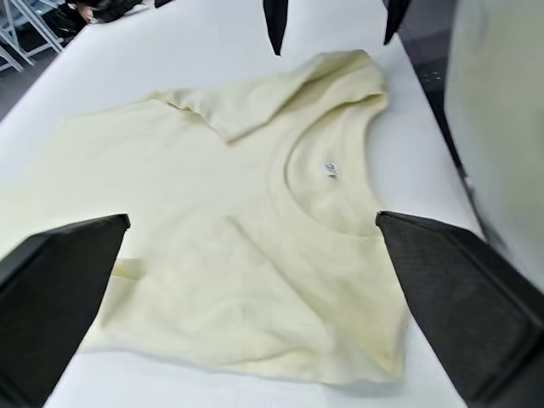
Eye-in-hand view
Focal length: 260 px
depth at point (229, 234): 214 mm
camera-nearest of point (314, 320) and the collar at (331, 169): Point (314, 320)
camera range to point (196, 371): 161 mm
distance to point (276, 102) minus distance to point (296, 306): 115 mm
point (427, 282) → the collar at (331, 169) length: 155 mm
closer one (point (427, 282), point (185, 280)): Point (427, 282)
d(point (185, 280), point (229, 234)): 49 mm
3D distance between point (276, 102) and point (296, 306): 212 mm
